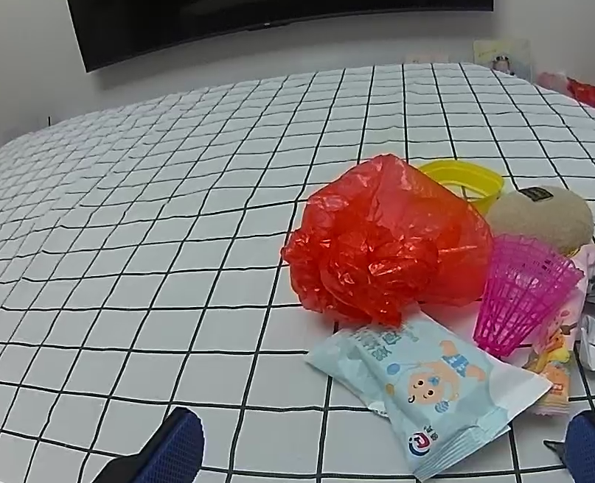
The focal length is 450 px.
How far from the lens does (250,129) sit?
55.0cm

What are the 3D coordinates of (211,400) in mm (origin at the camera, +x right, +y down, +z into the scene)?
(-51, 87, 241)

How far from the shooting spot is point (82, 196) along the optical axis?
50.2 cm

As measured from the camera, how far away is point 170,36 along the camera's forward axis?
138.7 centimetres

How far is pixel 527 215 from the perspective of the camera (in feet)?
0.84

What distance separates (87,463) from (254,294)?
156 mm

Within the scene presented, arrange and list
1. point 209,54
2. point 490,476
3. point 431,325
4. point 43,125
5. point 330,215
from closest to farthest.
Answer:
point 490,476 < point 431,325 < point 330,215 < point 209,54 < point 43,125

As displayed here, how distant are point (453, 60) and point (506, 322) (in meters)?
1.37

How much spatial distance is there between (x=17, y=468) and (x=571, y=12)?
1.67 m

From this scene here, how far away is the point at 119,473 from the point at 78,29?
67.94 inches

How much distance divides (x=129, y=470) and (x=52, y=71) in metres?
1.92

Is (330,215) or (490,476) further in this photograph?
(330,215)

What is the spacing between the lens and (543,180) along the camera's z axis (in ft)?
1.16

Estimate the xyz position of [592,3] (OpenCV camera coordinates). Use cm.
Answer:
(90.9, -82.8, 110.3)

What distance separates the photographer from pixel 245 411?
23.1 centimetres

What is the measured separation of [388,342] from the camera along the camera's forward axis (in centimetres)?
21.0

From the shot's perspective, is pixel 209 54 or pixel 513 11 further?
pixel 209 54

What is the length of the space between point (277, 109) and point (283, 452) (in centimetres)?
47.7

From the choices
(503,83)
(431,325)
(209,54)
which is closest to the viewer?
(431,325)

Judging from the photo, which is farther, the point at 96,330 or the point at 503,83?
the point at 503,83

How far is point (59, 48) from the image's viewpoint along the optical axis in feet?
4.88

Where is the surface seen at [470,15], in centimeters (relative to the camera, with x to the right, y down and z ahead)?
(51.6, -74.4, 124.8)

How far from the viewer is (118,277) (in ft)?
1.17
